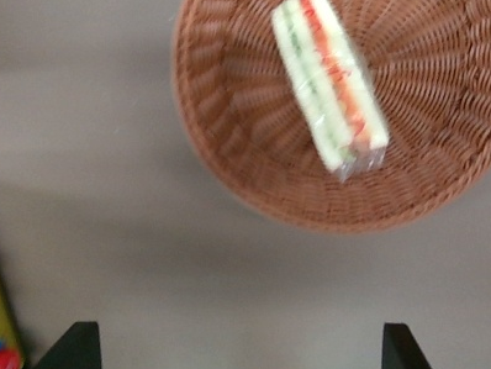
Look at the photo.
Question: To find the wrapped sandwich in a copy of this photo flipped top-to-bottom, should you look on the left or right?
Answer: right

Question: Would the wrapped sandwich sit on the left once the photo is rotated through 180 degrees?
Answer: yes

